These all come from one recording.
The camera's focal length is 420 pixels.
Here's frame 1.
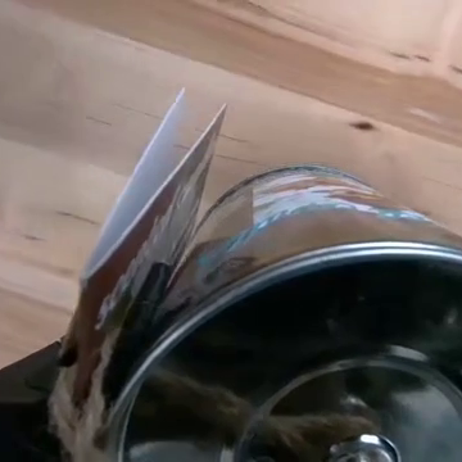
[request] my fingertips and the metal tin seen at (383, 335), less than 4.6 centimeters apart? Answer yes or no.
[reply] Yes.
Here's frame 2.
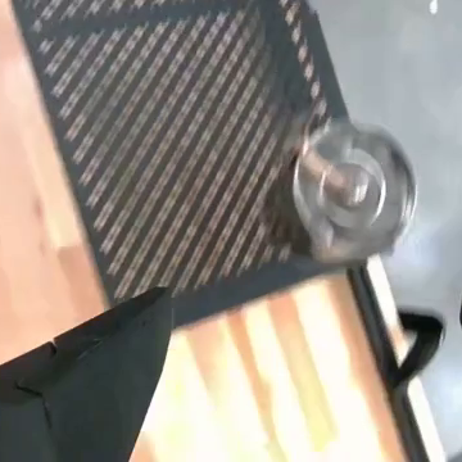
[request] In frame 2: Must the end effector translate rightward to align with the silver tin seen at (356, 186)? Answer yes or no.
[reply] Yes.
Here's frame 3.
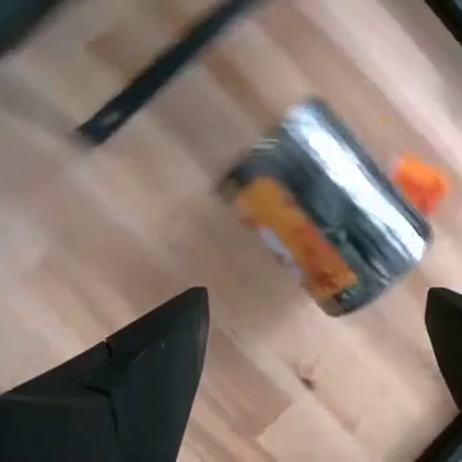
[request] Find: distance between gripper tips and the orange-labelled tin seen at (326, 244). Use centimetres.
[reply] 8.1 centimeters.
